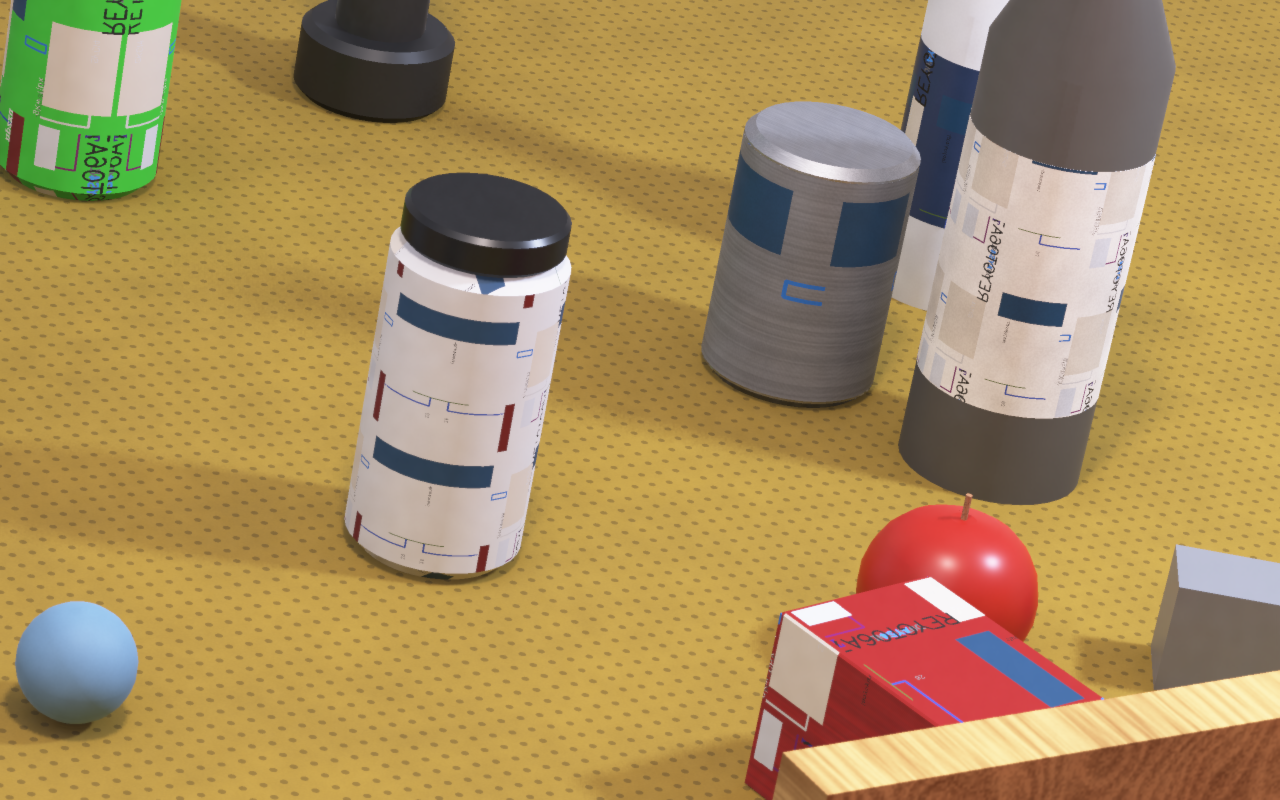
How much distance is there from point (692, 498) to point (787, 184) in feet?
0.463

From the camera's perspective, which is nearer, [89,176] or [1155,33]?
[1155,33]

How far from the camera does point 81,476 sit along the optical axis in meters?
1.944

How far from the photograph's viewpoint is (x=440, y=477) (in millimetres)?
1894

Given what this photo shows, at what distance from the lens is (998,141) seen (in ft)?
6.571

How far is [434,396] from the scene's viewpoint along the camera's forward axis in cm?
188.0

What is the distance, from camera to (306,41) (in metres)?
2.297

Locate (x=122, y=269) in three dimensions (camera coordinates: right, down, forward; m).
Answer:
(-0.216, -0.054, 2.114)

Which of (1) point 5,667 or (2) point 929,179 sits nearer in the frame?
(1) point 5,667

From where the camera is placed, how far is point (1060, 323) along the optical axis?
2025mm

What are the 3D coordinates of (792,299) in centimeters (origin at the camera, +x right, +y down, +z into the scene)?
(6.3, -4.1, 208.2)

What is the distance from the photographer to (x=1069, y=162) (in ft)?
6.538

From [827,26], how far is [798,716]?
0.768 meters

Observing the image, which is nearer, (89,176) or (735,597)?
(735,597)

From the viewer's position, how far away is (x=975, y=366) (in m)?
2.038

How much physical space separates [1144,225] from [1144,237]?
0.014 metres

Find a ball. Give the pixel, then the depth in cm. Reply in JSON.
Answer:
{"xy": [76, 662], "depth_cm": 175.3}

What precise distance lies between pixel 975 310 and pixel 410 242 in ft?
0.892
